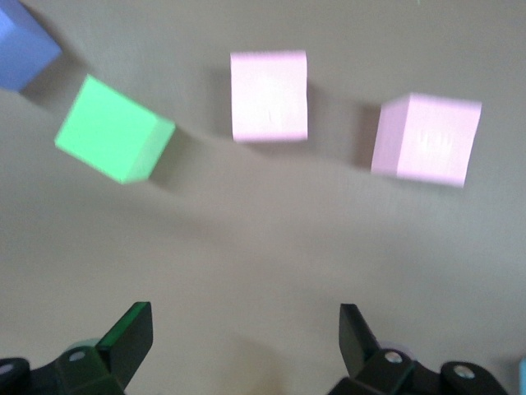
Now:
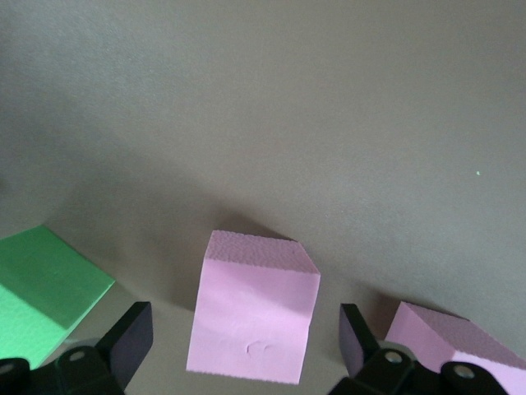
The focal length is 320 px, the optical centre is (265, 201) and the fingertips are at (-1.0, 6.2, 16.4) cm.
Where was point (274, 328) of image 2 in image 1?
[283, 96]
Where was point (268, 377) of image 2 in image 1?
[286, 132]
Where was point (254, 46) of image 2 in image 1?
out of view
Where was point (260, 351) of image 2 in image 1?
[278, 116]
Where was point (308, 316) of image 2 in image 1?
[303, 82]
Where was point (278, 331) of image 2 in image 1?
[286, 97]
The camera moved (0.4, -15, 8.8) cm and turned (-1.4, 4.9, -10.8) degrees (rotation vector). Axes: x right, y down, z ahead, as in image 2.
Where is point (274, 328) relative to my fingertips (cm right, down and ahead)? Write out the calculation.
Same point in image 1: (283, 96)
Lens distortion: small
Corrected for the turn = (283, 96) rotated by (1.4, -4.9, 10.8) degrees = (276, 90)
Disparity in y = 90 - 328 = -238 px
Pixels from centre = 90 - 201 = -111 px
Depth = (focal length × move down - pixels from centre × move ahead) / disparity = (320 × (-15) - (-111) × 8.8) / (-238) = (-4800 - (-976.8)) / (-238) = -3823.2 / (-238) = 16.1 cm
Right of the camera = (x - centre x) × depth / focal length = (274 - 265) × 16.1 / 320 = 0.5 cm
Down from the camera = (y - centre y) × depth / focal length = (328 - 201) × 16.1 / 320 = 6.4 cm
From the fingertips = (right, down, depth) - fingertips = (0.5, 6.4, 16.1) - (-1.0, 6.2, 16.4) = (1.5, 0.2, -0.3) cm
Is that point where the fingertips would close? yes
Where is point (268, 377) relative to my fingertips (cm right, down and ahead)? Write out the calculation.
Same point in image 1: (286, 132)
Lens distortion: small
Corrected for the turn = (286, 132) rotated by (1.4, -4.9, 10.8) degrees = (272, 127)
Disparity in y = 127 - 377 = -250 px
Pixels from centre = 127 - 201 = -74 px
Depth = (focal length × move down - pixels from centre × move ahead) / disparity = (320 × (-15) - (-74) × 8.8) / (-250) = (-4800 - (-651.2)) / (-250) = -4148.8 / (-250) = 16.6 cm
Right of the camera = (x - centre x) × depth / focal length = (268 - 265) × 16.6 / 320 = 0.2 cm
Down from the camera = (y - centre y) × depth / focal length = (377 - 201) × 16.6 / 320 = 9.1 cm
From the fingertips = (right, down, depth) - fingertips = (0.2, 9.1, 16.6) - (-1.0, 6.2, 16.4) = (1.2, 2.9, 0.2) cm
Is that point where the fingertips would close? no
